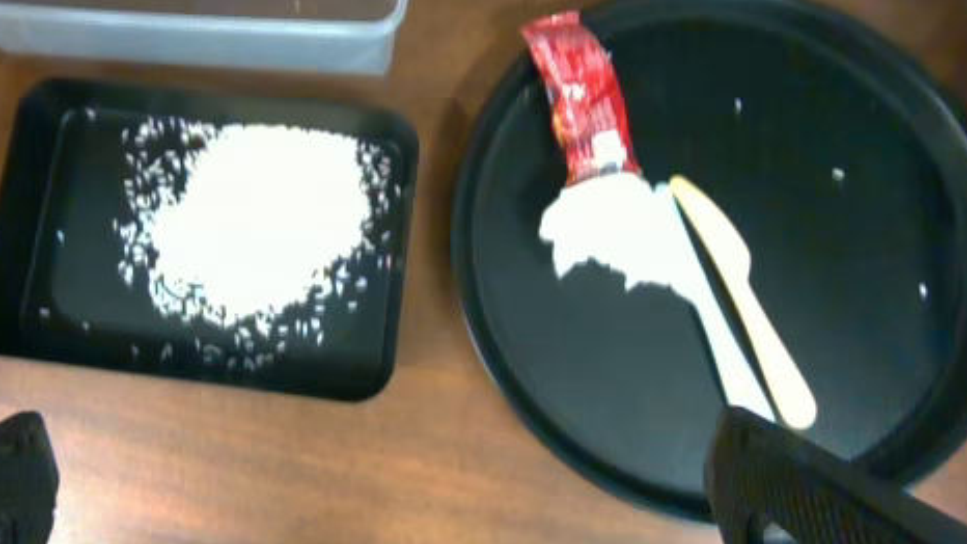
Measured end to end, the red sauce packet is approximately 11.3 cm.
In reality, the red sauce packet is 4.7 cm wide.
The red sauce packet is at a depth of 45.0 cm.
